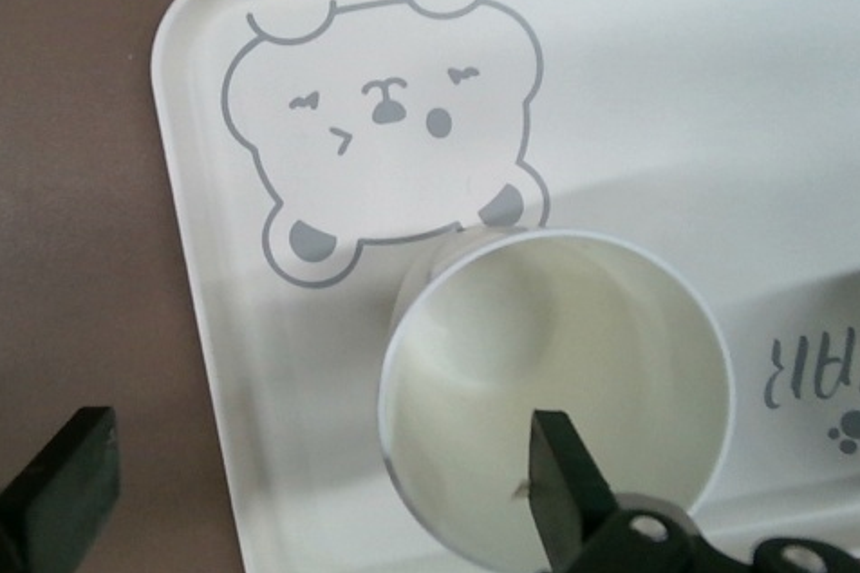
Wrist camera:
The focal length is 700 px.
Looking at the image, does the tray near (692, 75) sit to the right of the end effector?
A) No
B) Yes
B
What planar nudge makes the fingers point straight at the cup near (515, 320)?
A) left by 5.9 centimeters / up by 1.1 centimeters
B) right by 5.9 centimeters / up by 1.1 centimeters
B
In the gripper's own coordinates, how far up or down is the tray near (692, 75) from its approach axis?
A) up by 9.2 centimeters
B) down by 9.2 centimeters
A
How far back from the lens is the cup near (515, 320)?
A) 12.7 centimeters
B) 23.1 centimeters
B
